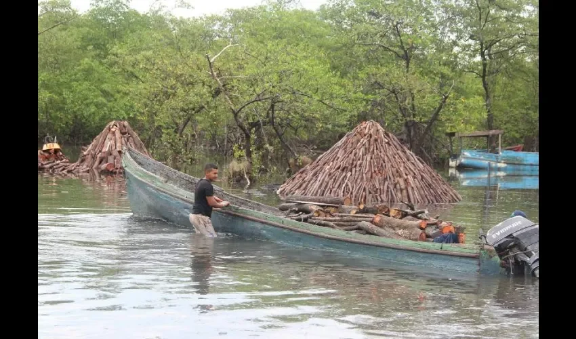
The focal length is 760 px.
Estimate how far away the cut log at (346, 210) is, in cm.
1449.2
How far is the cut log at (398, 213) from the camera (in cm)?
1418.0
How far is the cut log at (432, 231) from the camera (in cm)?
1274.2
